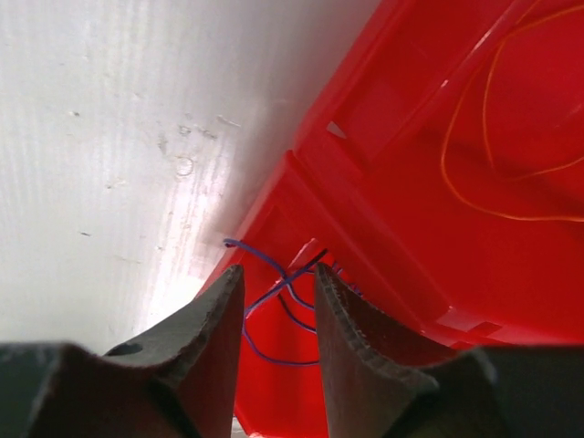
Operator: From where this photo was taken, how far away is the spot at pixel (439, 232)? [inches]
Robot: 4.4 inches.
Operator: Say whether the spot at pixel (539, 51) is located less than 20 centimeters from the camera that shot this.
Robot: Yes.
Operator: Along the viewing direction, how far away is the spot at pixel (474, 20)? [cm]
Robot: 8.4 centimeters.
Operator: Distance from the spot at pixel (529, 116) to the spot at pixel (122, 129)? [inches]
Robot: 6.0 inches.
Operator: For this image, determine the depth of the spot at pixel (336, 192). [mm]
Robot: 114 millimeters.
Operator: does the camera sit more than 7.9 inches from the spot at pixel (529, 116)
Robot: No.
